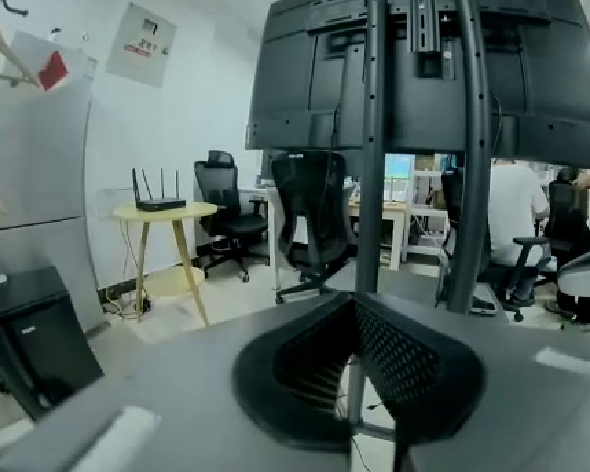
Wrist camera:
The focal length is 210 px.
Give an estimate of the distance between pixel column 266, row 182 and pixel column 282, row 106. Report lengths in inches.
Approximately 76.3 inches.

Answer this for the image: pixel column 282, row 106 closer to the camera than pixel column 464, row 110? Reply YES or NO.
NO

pixel column 264, row 213 further than 200 inches from cam
Reply YES or NO.
NO

Need the closer of pixel column 249, row 311 and pixel column 497, row 112 to the camera.
Pixel column 497, row 112, I think.

distance pixel column 497, row 112 and pixel column 443, row 189
Report lengths in inches.
It's about 38.6 inches.

